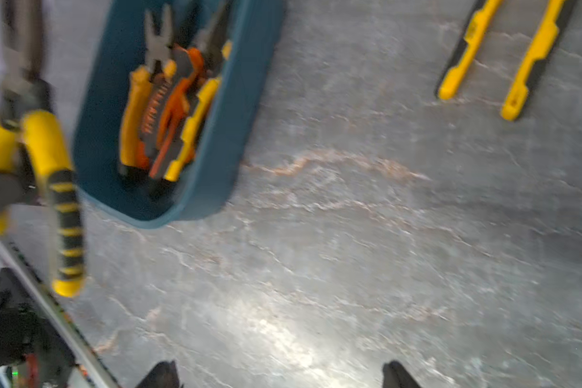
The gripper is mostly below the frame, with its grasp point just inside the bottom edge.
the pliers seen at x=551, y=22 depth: 19.0 centimeters.
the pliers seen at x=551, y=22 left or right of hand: Right.
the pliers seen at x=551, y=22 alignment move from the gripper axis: 16.2 centimeters right, then 9.0 centimeters up.
